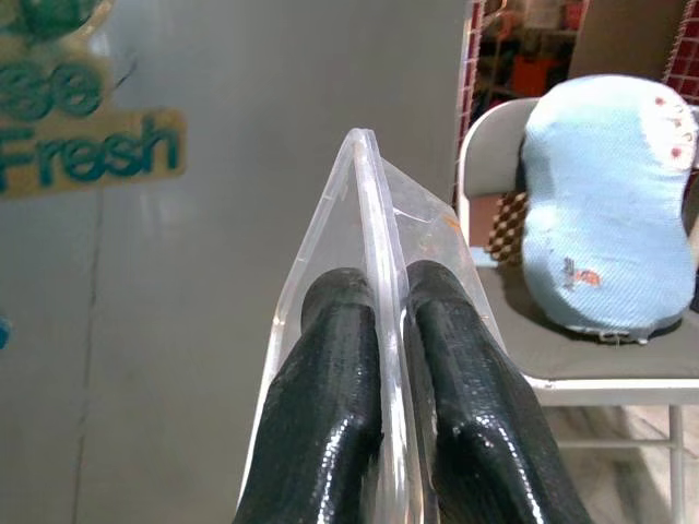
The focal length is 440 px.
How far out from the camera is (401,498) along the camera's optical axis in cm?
6.7

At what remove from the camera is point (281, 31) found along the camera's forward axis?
0.274 metres

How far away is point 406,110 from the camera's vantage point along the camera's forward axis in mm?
339

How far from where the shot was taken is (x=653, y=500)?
2.823 ft

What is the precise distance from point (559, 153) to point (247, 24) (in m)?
0.623

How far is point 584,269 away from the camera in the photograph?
699 millimetres

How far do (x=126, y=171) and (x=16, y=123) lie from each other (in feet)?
0.186

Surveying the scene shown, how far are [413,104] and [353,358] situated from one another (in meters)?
0.308

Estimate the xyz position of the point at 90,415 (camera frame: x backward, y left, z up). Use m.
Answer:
(-0.339, 0.198, -0.122)

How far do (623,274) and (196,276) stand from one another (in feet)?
2.177

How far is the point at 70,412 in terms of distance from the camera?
331 millimetres

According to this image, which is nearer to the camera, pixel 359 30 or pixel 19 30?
pixel 19 30

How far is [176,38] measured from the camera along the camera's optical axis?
250 millimetres

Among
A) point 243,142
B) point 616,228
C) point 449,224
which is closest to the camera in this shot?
point 449,224

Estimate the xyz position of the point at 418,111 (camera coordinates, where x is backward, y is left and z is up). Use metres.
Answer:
(-0.344, -0.055, 0.114)

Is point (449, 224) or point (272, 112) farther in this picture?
point (272, 112)

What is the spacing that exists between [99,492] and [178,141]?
1.015ft

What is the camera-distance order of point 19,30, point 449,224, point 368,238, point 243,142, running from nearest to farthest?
1. point 368,238
2. point 449,224
3. point 19,30
4. point 243,142

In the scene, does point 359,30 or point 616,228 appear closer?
point 359,30

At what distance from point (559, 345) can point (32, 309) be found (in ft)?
2.238

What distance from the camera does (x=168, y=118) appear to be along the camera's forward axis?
26.7cm

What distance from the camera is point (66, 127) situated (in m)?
0.246

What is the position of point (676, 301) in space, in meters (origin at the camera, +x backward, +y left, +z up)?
(-0.695, -0.521, -0.070)
